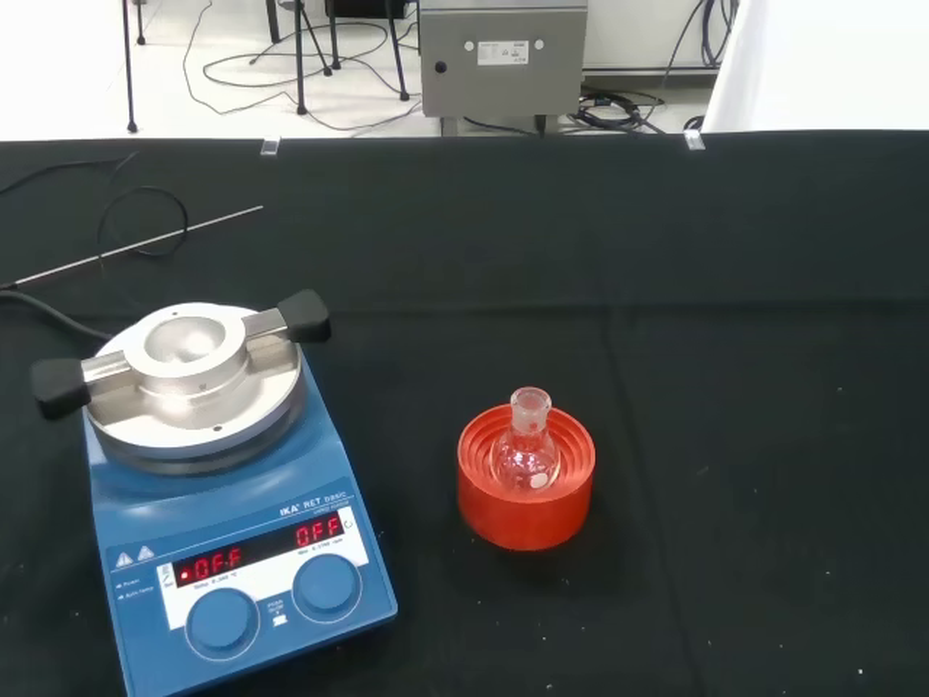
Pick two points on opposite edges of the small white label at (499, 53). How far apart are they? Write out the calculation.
Real size ~ 13.1 cm
Endpoints: (477, 54), (528, 52)
Apparent size = sqrt((528 - 477)**2 + (54 - 52)**2) = 51 px
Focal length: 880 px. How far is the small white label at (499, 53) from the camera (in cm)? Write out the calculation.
Distance from the camera = focal length * real size / apparent size = 880 * 13.1 / 51 = 226.0 cm
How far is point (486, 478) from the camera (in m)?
0.603
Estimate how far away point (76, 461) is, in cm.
66.6
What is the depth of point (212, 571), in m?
0.543
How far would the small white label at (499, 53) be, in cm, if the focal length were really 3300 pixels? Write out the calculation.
Distance from the camera = focal length * real size / apparent size = 3300 * 13.1 / 51 = 847.6 cm
